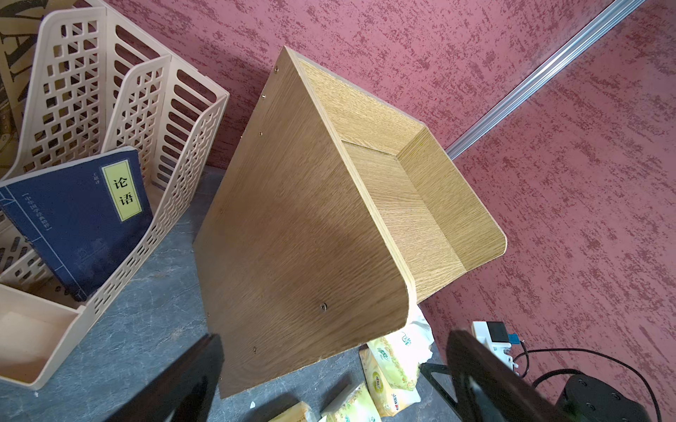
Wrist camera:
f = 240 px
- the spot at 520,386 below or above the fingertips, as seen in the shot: below
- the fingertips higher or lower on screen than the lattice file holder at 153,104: lower
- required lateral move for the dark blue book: left
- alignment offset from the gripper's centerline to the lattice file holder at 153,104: left 0.267 m; up 0.059 m
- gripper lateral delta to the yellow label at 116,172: left 0.296 m
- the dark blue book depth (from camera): 0.294 m
